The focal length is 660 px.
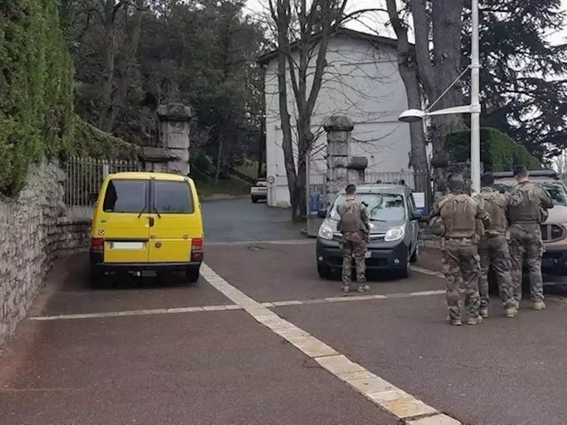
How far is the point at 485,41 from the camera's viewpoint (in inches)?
1189

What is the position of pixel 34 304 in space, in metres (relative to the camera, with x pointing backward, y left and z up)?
(-9.43, 3.46, -1.28)

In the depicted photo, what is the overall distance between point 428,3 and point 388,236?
53.2 feet

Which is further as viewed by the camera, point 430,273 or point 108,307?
point 430,273

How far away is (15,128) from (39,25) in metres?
2.02

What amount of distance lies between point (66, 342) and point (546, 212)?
20.9ft

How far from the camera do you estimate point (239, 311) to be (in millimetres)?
9070

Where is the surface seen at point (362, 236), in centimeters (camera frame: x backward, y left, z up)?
(-1064, -128, -38)

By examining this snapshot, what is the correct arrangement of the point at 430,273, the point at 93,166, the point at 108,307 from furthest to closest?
the point at 93,166, the point at 430,273, the point at 108,307

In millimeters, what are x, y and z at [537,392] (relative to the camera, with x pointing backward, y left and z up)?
(-5295, -2059, -1462)

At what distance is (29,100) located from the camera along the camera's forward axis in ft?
24.8

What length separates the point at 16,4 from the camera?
6.97 m

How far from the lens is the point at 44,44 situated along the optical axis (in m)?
8.82

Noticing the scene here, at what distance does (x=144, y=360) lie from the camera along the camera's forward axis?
6517 mm

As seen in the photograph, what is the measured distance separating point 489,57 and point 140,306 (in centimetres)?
2574

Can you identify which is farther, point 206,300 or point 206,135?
point 206,135

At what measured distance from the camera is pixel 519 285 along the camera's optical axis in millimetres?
9004

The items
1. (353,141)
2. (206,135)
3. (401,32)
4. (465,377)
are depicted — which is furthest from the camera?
(206,135)

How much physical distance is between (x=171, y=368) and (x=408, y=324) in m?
3.18

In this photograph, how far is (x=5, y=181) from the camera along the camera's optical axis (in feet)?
21.6

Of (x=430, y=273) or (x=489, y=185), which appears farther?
(x=430, y=273)

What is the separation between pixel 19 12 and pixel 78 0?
15773 millimetres

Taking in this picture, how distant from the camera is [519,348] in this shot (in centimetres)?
677
